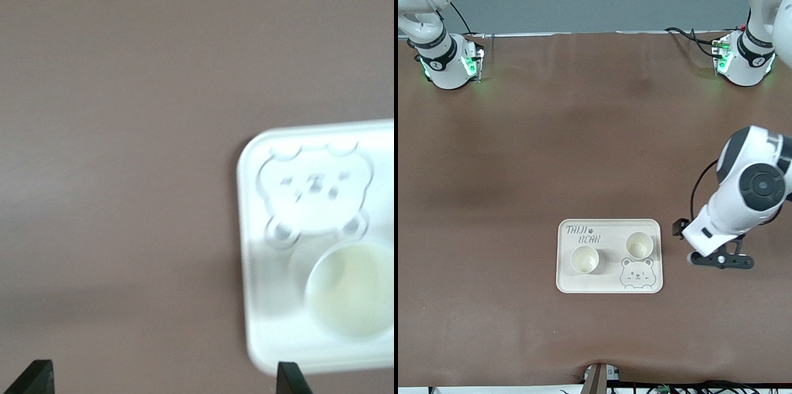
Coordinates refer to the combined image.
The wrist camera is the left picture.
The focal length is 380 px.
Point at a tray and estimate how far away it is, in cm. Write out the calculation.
Location: (265, 293)
Edge pixels: (364, 123), (383, 366)
Size in the image = √((383 − 364)² + (366 − 123)²) = 244 px
Real size ≈ 22.9 cm
Depth = focal length × real size / size in the image = 380 × 22.9 / 244 = 35.7 cm
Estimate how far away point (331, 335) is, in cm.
35.5
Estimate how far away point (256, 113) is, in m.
0.33
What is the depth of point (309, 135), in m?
0.33
